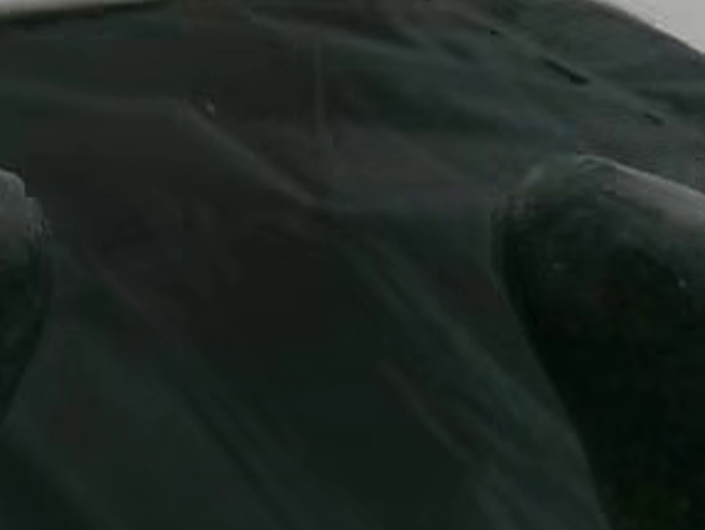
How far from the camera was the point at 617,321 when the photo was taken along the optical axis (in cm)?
8.4

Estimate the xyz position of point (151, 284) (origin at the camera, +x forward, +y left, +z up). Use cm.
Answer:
(40.5, 8.2, -0.8)

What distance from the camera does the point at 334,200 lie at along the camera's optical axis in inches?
19.21

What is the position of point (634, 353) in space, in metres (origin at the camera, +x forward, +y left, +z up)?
(0.081, -0.021, -0.007)

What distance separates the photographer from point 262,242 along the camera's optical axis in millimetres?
445

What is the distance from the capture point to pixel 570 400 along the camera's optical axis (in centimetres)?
9.5

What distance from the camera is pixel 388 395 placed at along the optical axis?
38.3 centimetres

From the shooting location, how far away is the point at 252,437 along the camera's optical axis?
13.85 inches

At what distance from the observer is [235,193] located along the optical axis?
0.477 metres

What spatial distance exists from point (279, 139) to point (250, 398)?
206mm

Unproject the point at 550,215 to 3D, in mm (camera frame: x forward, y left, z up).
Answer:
(97, -18, 5)

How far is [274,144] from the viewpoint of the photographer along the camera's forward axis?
52.8 centimetres

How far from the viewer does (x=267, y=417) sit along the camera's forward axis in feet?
1.184

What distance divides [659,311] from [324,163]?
445 mm
